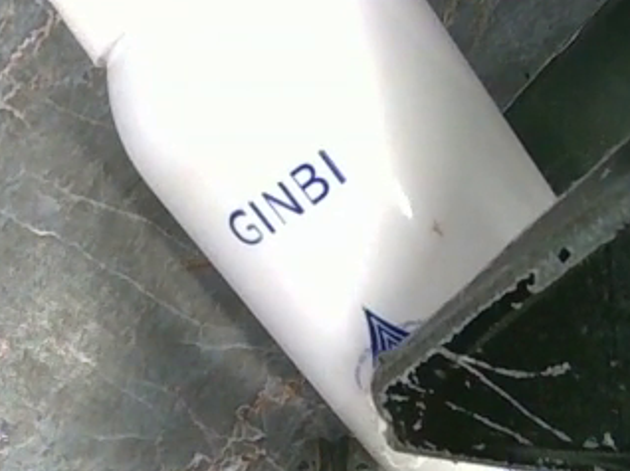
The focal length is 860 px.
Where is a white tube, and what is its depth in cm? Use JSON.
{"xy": [339, 171], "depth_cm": 10.4}
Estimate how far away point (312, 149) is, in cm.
10.3
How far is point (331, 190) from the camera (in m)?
0.105
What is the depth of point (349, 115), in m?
0.103
